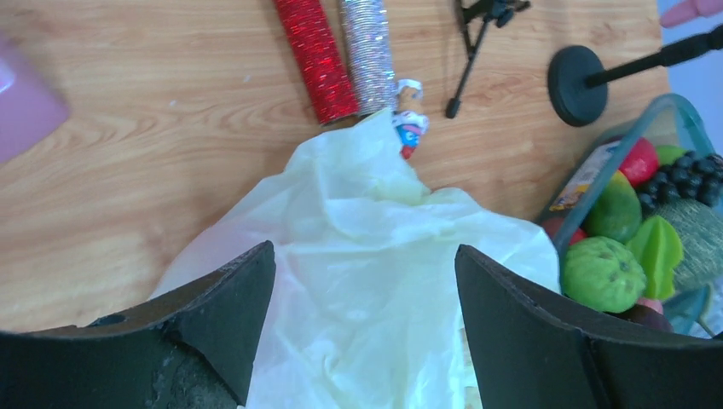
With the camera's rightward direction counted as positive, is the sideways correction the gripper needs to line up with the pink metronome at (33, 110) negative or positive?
negative
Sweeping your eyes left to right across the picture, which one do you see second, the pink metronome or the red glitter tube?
the red glitter tube
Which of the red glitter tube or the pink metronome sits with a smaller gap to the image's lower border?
the pink metronome
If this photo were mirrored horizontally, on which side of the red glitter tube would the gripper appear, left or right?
left
